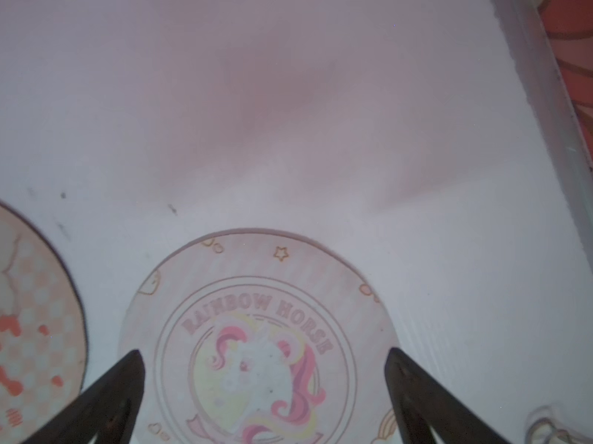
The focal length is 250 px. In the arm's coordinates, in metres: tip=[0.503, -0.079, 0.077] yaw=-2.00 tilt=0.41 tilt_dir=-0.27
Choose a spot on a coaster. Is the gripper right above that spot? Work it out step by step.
Coaster: at (260, 329)
Going straight down, the gripper lands at: (277, 304)
Gap right in the picture ≈ -0.010 m
Gap up in the picture ≈ -0.014 m
Picture right, in the arm's axes = (cos(yaw), sin(yaw)) = (cos(-2.00), sin(-2.00)) = (-0.416, -0.909)
Picture up, in the arm's axes = (-sin(yaw), cos(yaw)) = (0.909, -0.416)
Move = gap right * picture right + gap up * picture up = -0.010 * (-0.416, -0.909) + (-0.014) * (0.909, -0.416) = (-0.009, 0.015) m
New position = tip + move = (0.503, -0.079) + (-0.009, 0.015) = (0.494, -0.064) m
Distance to move = sqrt((-0.009)^2 + 0.015^2) = 0.017 m
Lined up (within 0.02 m)? 0.017 < 0.02, so yes
